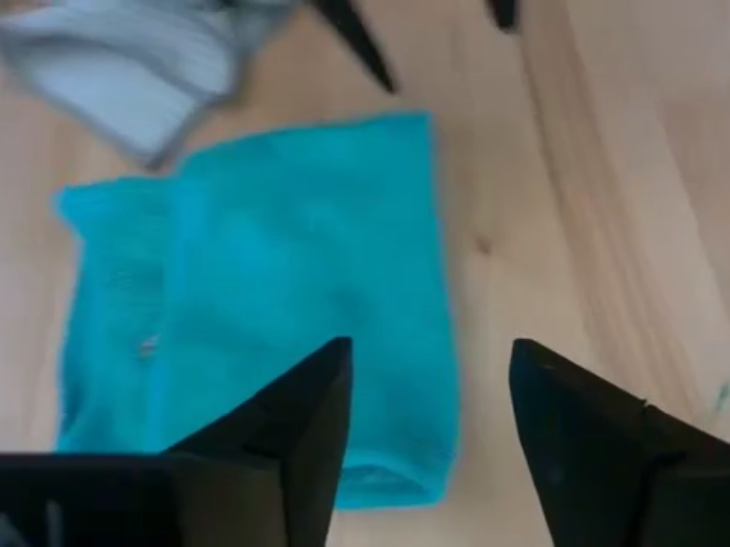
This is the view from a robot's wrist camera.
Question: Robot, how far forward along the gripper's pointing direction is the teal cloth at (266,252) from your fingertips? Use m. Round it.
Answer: About 0.10m

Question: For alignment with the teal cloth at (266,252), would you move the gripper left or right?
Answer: Left

